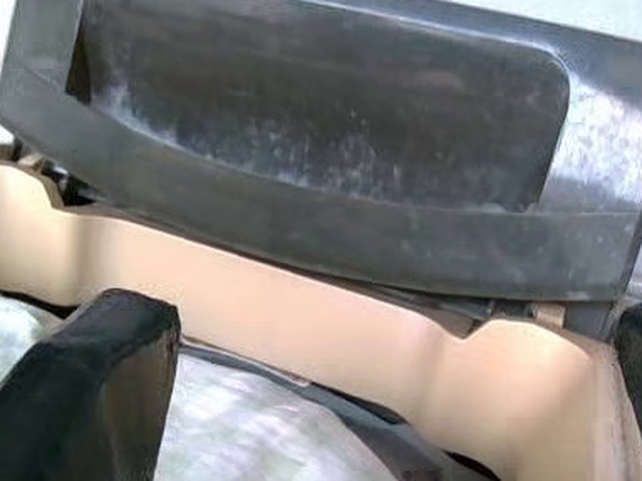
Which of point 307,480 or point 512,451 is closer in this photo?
point 307,480

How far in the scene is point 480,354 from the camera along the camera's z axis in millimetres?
358

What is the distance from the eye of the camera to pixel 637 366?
9.3 centimetres

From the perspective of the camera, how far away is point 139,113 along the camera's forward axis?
451mm

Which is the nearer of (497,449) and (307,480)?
(307,480)

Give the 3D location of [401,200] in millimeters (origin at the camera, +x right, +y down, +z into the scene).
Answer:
(46, -23, 388)

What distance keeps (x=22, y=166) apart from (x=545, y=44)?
34.2 centimetres

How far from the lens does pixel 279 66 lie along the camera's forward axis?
0.41m

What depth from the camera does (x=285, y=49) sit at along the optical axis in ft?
1.34

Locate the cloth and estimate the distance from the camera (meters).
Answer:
(245,449), 0.254 meters

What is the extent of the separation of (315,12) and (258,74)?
51 mm

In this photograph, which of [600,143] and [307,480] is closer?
[307,480]

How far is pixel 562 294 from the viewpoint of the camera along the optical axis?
1.132 feet

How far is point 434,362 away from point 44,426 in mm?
327

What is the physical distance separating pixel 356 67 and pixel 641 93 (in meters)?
0.15

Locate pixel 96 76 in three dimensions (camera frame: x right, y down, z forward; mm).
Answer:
(-149, -108, 459)

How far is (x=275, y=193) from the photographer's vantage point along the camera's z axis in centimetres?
39.9

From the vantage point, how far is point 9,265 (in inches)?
17.92
